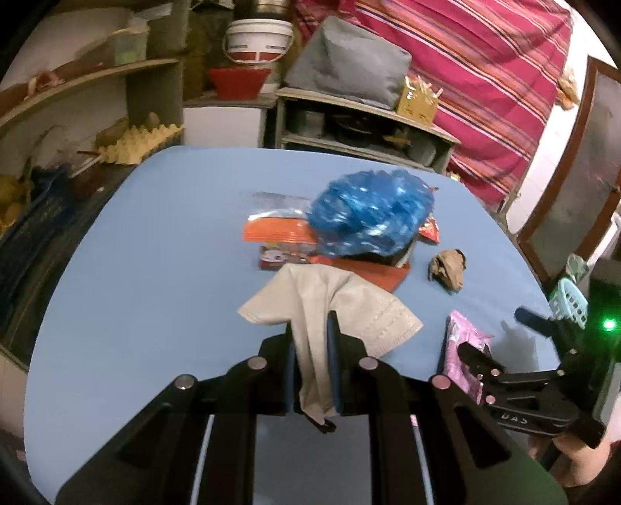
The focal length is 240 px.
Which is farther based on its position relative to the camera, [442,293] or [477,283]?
[477,283]

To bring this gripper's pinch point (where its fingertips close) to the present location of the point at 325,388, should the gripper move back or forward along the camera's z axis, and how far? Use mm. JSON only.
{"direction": "back", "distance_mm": 39}

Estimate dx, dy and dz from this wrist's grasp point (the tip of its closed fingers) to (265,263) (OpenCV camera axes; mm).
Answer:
(-42, -27, 88)

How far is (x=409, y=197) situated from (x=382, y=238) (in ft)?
0.147

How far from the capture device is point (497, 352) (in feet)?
0.622

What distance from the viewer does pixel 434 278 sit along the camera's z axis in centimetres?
25.4

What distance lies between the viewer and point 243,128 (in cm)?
74.0

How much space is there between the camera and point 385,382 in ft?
0.213

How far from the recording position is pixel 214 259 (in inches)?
8.82

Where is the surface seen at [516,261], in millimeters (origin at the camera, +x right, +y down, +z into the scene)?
(378, 11, 318)

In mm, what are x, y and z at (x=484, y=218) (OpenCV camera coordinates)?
(365, -78, 401)

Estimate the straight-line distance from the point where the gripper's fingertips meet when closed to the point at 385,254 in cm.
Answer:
7.1

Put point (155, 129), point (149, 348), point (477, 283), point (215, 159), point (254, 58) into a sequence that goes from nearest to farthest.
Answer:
point (149, 348), point (477, 283), point (215, 159), point (155, 129), point (254, 58)

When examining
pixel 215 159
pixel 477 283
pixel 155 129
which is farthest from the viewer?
pixel 155 129

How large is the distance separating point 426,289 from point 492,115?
1521 millimetres

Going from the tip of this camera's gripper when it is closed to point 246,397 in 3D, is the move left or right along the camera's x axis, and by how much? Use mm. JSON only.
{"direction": "left", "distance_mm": 19}

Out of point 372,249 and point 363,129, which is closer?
point 372,249

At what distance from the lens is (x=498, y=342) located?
19.9cm

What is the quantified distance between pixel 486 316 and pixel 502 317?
35 mm

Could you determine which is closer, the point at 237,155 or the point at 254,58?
the point at 237,155

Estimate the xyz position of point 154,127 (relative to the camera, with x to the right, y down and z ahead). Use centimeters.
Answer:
(-55.5, -45.3, 62.3)

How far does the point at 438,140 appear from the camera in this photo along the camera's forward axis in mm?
855

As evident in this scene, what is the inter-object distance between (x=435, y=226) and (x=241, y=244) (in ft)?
0.828

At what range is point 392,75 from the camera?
714 millimetres

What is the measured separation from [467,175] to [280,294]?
167.5cm

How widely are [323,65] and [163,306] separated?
3.410 ft

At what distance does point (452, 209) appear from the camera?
38.8cm
